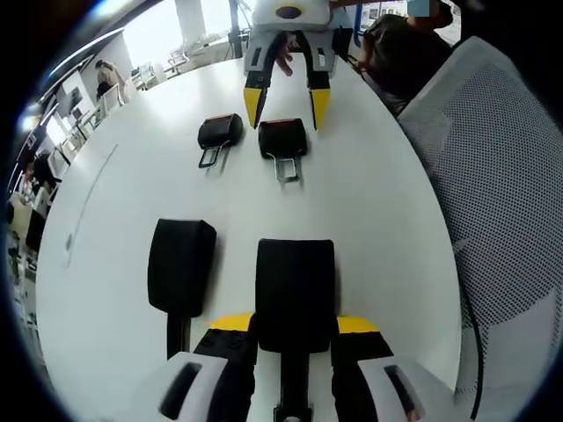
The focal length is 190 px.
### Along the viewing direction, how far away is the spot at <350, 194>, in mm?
160 millimeters

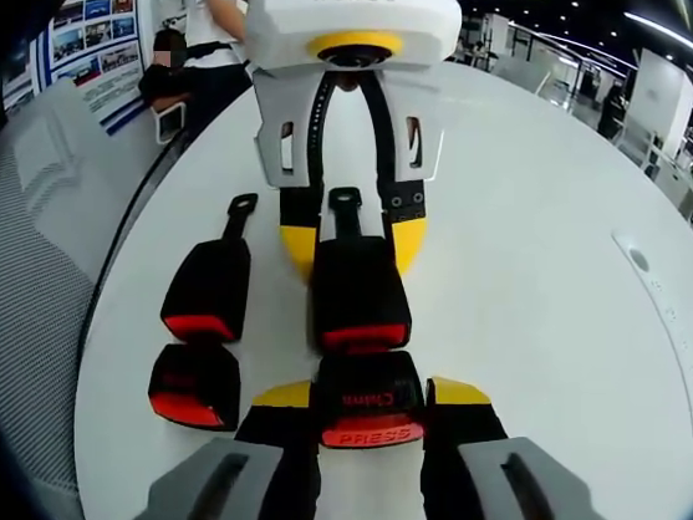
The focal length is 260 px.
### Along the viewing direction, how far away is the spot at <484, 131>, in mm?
362 millimeters

